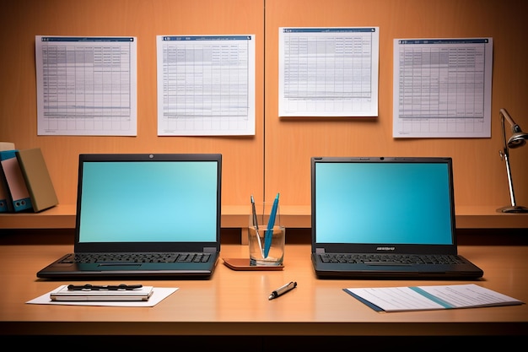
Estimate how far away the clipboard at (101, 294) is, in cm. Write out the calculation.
Edges: (50, 293), (152, 293)
Real size ≈ 21.5 cm
Size in the image = 152 - 50 = 102 px
Focal length ≈ 540 px
Depth = focal length * real size / size in the image = 540 * 21.5 / 102 = 113.8 cm
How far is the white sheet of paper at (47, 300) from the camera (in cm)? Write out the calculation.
Edges: (27, 303), (178, 288)
Real size ≈ 31.5 cm
Size in the image = sqrt((178 - 27)^2 + (303 - 288)^2) = 152 px
Depth = focal length * real size / size in the image = 540 * 31.5 / 152 = 111.9 cm
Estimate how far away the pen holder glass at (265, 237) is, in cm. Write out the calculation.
Edges: (265, 203), (265, 266)
Real size ≈ 17.2 cm
Size in the image = 266 - 203 = 63 px
Depth = focal length * real size / size in the image = 540 * 17.2 / 63 = 147.4 cm
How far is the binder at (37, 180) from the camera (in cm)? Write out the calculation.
Edges: (28, 148), (47, 209)
Real size ≈ 21.3 cm
Size in the image = sqrt((47 - 28)^2 + (209 - 148)^2) = 64 px
Depth = focal length * real size / size in the image = 540 * 21.3 / 64 = 179.7 cm
